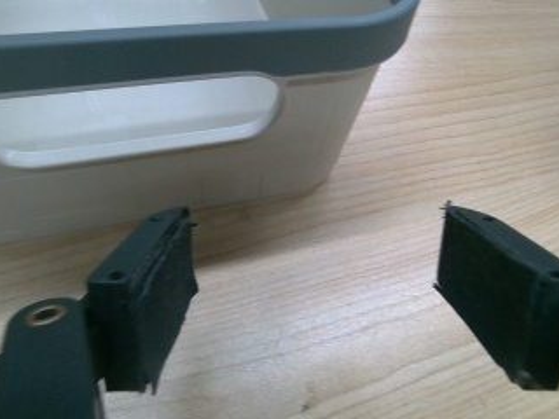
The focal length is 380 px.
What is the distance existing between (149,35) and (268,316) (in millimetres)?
104

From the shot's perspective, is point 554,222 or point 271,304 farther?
point 554,222

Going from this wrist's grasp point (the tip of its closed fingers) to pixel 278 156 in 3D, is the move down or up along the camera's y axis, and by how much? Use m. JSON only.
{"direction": "up", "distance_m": 0.029}

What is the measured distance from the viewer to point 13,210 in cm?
13.4

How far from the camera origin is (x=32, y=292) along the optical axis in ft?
0.47

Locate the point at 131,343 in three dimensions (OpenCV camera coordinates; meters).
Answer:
(-0.026, 0.024, 0.067)

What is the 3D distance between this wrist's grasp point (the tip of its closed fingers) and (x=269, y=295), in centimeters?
4.8

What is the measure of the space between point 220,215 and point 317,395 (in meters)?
0.08

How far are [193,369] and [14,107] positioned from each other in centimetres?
16.4

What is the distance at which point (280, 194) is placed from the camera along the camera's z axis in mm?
180

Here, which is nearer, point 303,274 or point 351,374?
point 351,374

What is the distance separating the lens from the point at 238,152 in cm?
14.2

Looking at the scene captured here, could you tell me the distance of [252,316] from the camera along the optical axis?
0.15m

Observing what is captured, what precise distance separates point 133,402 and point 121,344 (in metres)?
0.07

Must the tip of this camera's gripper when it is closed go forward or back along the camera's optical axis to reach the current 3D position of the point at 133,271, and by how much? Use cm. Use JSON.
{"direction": "back", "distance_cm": 4.6}

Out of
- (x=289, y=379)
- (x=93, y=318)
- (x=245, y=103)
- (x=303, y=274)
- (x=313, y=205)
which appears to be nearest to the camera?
(x=93, y=318)

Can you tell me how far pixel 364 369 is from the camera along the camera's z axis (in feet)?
0.46

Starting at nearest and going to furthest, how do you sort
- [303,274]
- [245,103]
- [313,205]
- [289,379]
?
[289,379]
[303,274]
[313,205]
[245,103]

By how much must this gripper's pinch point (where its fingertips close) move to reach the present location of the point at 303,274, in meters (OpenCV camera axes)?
(0.001, 0.020, 0.045)

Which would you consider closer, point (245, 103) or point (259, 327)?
point (259, 327)

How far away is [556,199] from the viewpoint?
19.8 centimetres

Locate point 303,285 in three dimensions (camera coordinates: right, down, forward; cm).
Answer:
(1.0, 3.1, 15.5)

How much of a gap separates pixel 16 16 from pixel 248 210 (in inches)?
8.06

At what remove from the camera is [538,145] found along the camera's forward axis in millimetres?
221

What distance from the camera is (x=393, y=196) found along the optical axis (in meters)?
0.19

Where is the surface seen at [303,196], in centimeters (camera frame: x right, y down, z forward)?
(1.1, -0.6, 18.1)

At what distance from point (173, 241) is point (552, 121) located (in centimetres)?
25.5
